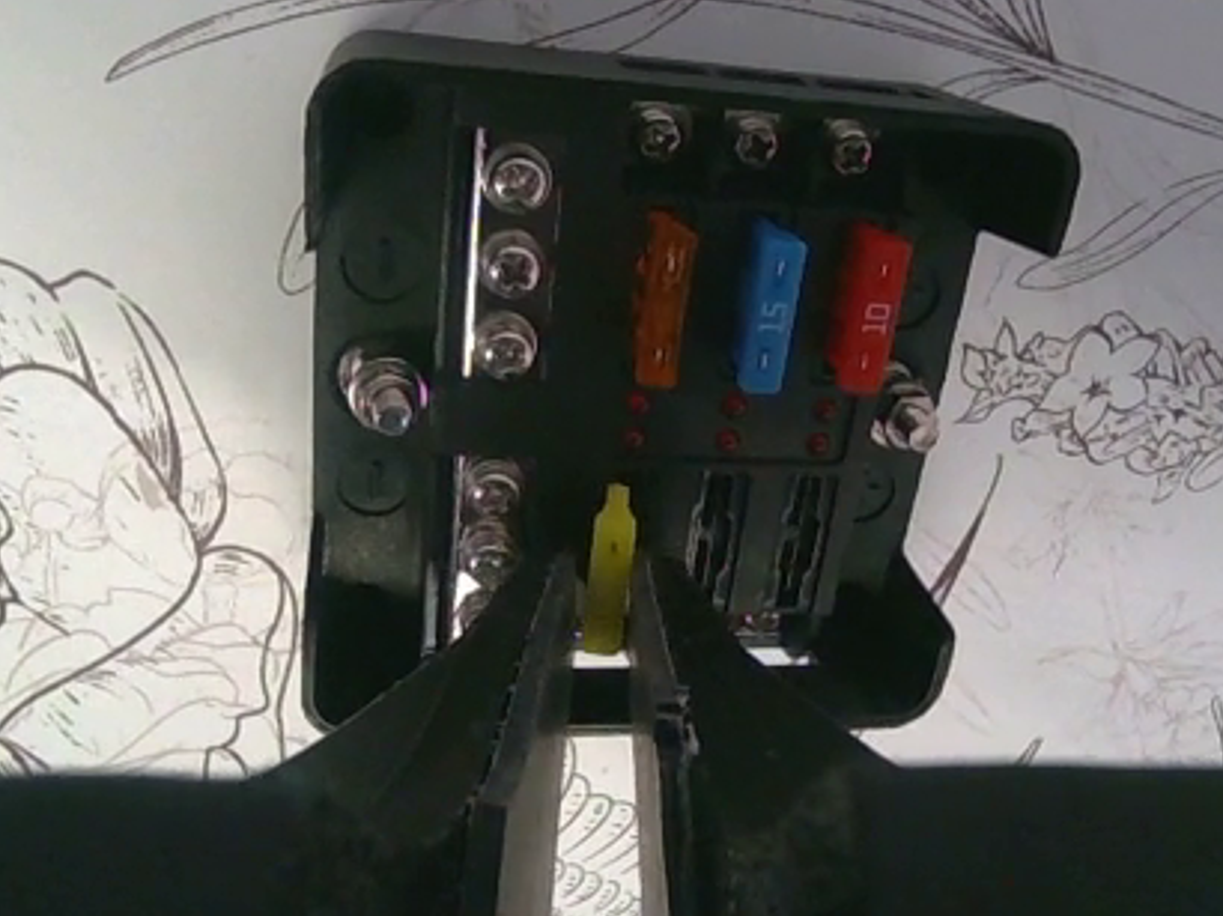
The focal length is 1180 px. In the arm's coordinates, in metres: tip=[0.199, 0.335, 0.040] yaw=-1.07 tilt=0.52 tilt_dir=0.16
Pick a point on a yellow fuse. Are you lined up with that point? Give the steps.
Yellow fuse: pixel (612, 553)
Where the gripper would land: (571, 575)
Error right in the image ~ 0.005 m
Error up in the image ~ 0.002 m
Image right, in the arm's axes = (cos(yaw), sin(yaw)) = (cos(-1.07), sin(-1.07)) = (0.480, -0.877)
Image up, in the arm's axes = (-sin(yaw), cos(yaw)) = (0.877, 0.480)
Move = error right * image right + error up * image up = 0.005 * (0.480, -0.877) + 0.002 * (0.877, 0.480) = (0.004, -0.003) m
Target = tip + move = (0.199, 0.335) + (0.004, -0.003) = (0.203, 0.332) m
Distance to move = sqrt(0.004**2 + (-0.003)**2) = 0.005 m
Lined up (within 0.02 m)? 0.005 < 0.02, so yes
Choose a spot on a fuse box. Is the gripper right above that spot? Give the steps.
Fuse box: pixel (639, 299)
Where the gripper would land: (571, 575)
Error right in the image ~ 0.009 m
Error up in the image ~ 0.035 m
Image right, in the arm's axes = (cos(yaw), sin(yaw)) = (cos(-1.07), sin(-1.07)) = (0.480, -0.877)
Image up, in the arm's axes = (-sin(yaw), cos(yaw)) = (0.877, 0.480)
Move = error right * image right + error up * image up = 0.009 * (0.480, -0.877) + 0.035 * (0.877, 0.480) = (0.035, 0.009) m
Target = tip + move = (0.199, 0.335) + (0.035, 0.009) = (0.234, 0.344) m
Distance to move = sqrt(0.035**2 + 0.009**2) = 0.036 m
Lined up (within 0.02 m)? 0.036 >= 0.02, so no
